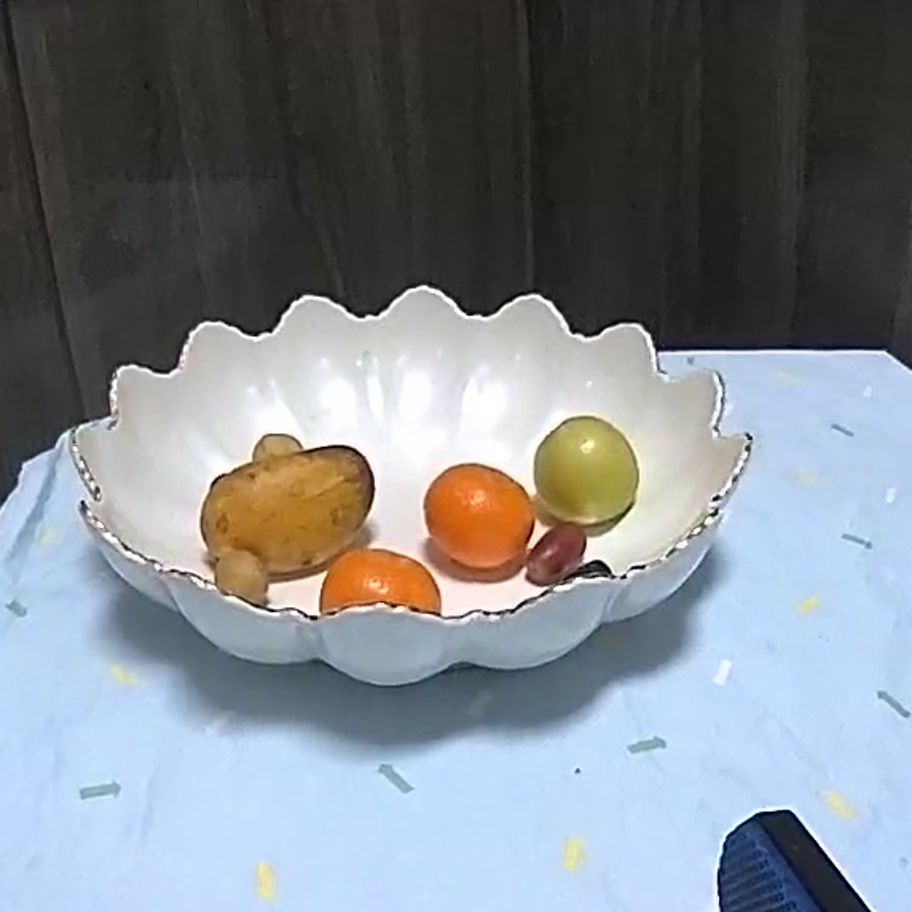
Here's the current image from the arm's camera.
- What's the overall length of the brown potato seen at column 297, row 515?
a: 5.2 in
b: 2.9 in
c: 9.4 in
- b: 2.9 in
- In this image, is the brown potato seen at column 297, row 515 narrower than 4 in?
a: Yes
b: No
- a: Yes
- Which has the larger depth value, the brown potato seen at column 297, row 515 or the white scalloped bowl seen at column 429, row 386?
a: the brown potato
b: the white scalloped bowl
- b: the white scalloped bowl
